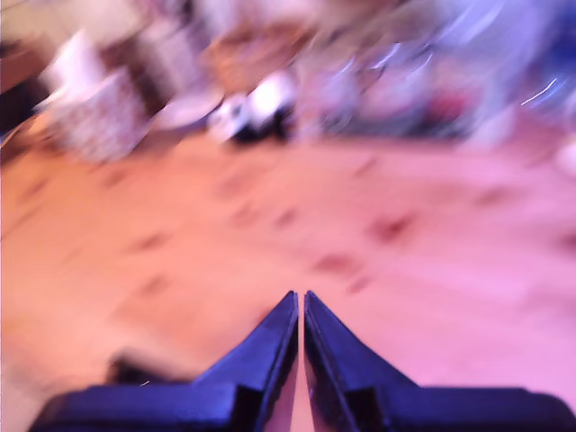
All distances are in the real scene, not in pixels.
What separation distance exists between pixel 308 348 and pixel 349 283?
0.32 metres

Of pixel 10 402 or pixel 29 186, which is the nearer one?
pixel 10 402

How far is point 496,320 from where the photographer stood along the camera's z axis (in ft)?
1.17

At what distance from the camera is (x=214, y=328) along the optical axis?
420 millimetres

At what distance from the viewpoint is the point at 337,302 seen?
0.41m

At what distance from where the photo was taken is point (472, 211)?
459 mm

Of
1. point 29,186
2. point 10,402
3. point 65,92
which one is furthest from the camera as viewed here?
point 29,186

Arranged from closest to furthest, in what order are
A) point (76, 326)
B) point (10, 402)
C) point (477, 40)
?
point (10, 402) < point (76, 326) < point (477, 40)

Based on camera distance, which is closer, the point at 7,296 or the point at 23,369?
the point at 23,369

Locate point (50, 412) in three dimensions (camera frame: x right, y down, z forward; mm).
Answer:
(-32, 25, 53)

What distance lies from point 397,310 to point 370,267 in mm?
59

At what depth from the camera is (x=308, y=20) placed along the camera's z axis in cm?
73.3

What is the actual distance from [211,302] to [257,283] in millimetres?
55

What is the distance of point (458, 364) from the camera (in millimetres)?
334

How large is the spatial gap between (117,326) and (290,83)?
45.4cm

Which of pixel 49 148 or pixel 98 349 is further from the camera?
pixel 49 148

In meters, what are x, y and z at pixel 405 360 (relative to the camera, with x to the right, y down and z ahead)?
(0.095, 0.121, 0.347)

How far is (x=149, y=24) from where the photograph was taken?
0.81m

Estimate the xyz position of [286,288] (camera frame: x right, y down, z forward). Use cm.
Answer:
(-0.8, 7.5, 43.6)

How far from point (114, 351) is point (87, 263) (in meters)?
0.17

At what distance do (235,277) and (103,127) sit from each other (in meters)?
0.44

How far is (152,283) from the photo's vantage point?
489 millimetres

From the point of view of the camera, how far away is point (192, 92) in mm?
851
